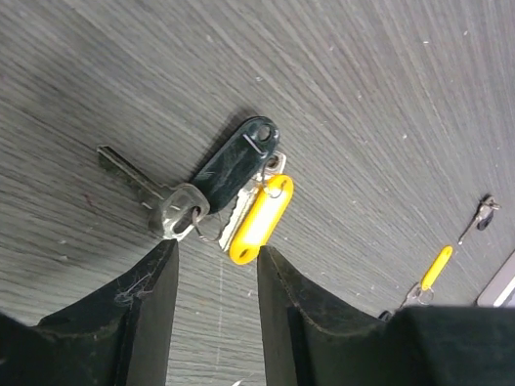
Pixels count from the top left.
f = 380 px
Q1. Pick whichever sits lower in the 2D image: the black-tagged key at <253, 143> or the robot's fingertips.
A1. the robot's fingertips

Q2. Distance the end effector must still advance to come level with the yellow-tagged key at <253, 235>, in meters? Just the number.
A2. 0.025

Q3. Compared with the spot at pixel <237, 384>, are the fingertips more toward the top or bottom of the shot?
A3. top

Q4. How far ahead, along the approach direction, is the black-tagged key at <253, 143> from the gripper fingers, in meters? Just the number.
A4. 0.037

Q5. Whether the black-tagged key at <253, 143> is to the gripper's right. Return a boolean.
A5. true

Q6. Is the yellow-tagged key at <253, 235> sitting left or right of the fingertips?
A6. right

